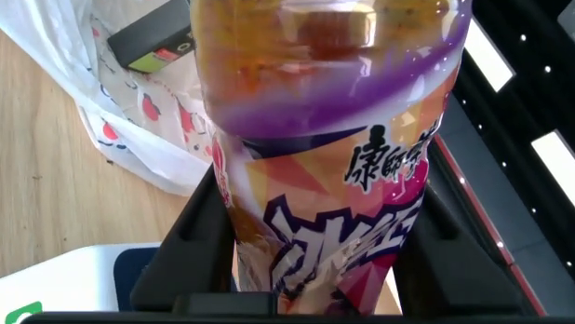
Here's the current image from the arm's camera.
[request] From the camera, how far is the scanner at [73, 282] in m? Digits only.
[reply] 0.134
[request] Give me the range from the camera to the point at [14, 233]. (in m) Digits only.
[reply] 0.158
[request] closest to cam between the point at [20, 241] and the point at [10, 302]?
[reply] point at [10, 302]
